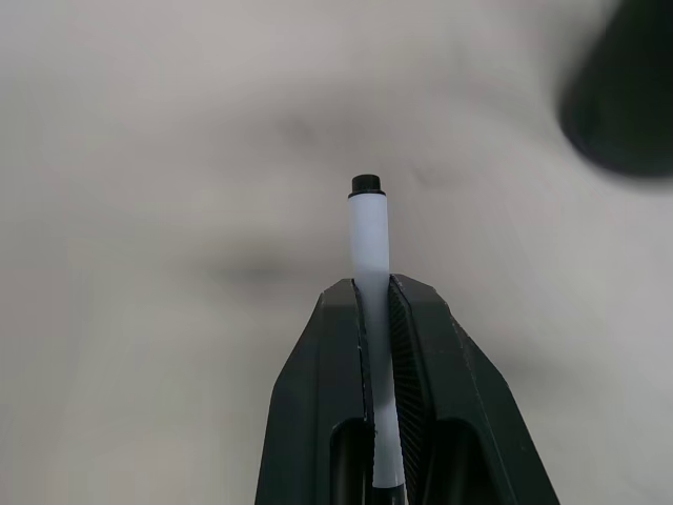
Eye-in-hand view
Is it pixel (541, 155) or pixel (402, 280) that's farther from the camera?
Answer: Pixel (541, 155)
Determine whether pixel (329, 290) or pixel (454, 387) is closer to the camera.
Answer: Pixel (454, 387)
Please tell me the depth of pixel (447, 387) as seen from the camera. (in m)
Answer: 0.061m
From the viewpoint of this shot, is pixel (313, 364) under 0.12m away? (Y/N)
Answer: Y
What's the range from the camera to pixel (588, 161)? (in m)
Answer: 0.154m
